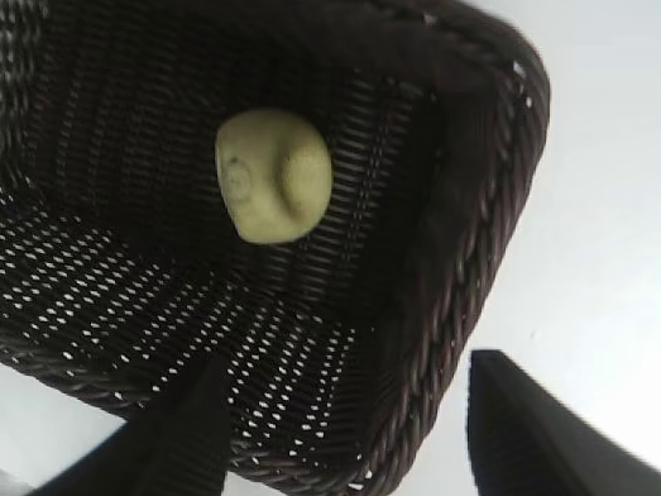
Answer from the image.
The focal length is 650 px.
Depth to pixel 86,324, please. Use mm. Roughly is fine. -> 291
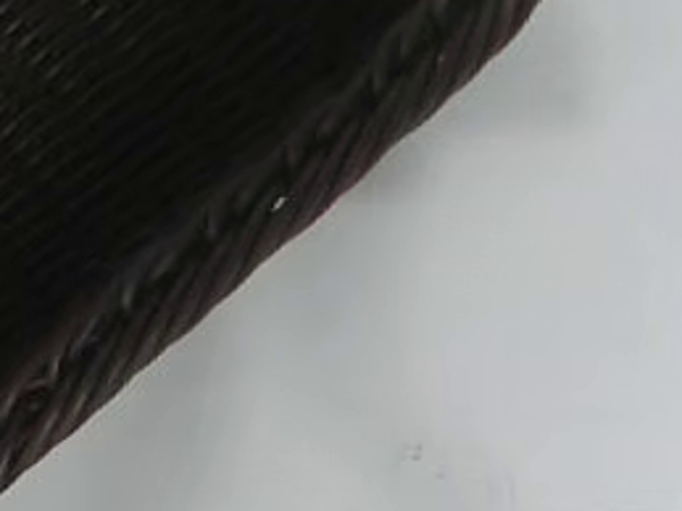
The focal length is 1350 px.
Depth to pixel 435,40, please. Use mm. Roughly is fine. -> 243
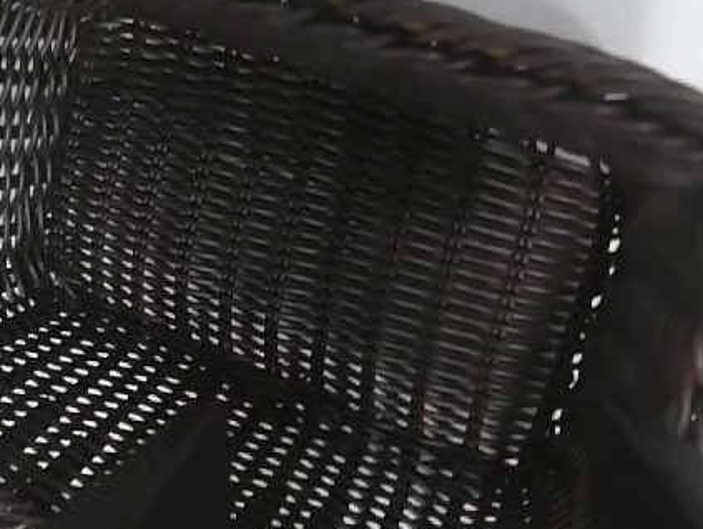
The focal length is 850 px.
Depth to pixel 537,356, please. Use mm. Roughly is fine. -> 321
